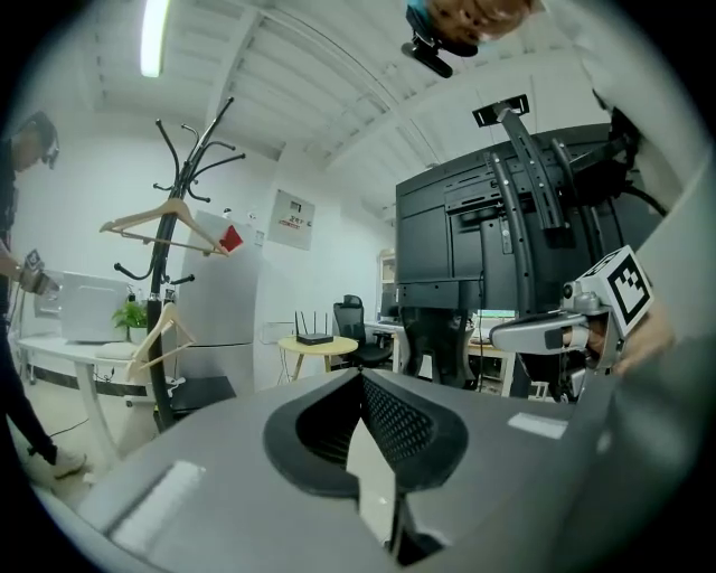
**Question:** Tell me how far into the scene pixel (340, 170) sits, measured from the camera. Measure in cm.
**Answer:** 214.9 centimetres

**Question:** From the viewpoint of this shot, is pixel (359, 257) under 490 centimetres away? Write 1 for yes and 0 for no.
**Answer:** 1

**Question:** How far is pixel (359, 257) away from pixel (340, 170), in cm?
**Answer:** 132.7 centimetres

